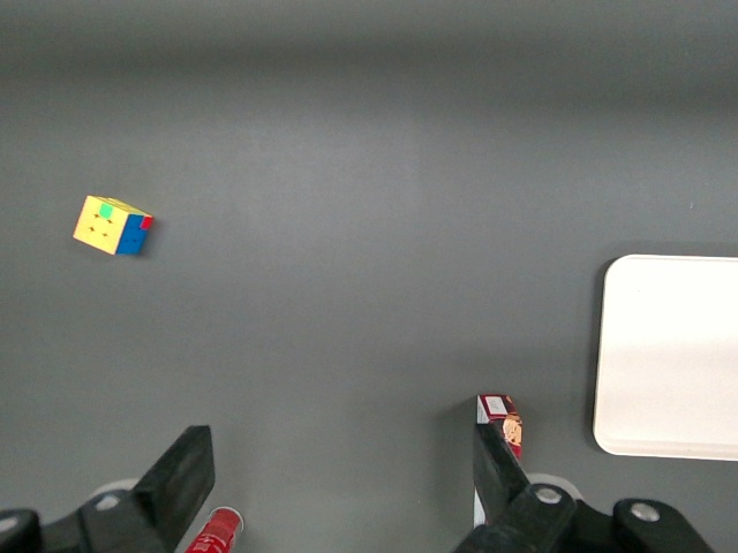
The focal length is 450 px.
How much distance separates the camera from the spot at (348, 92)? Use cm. 55.5 centimeters from the camera.
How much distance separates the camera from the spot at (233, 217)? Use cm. 57.7 centimeters from the camera.
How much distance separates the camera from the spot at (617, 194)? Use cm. 55.2 centimeters from the camera.
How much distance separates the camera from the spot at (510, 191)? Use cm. 55.8 centimeters from the camera.
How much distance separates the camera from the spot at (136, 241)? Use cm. 57.1 centimeters from the camera.
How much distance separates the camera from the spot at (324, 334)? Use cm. 58.8 centimeters from the camera.
